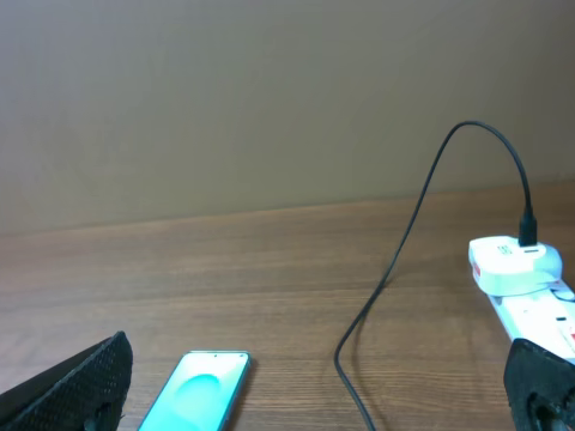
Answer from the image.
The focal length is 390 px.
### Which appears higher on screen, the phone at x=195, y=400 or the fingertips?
In the 2D image, the fingertips appear higher than the phone at x=195, y=400.

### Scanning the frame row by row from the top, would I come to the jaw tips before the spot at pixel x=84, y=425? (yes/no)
Yes.

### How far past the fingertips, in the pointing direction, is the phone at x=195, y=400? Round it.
Estimated 15 cm.

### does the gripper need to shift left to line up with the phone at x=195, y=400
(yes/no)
yes

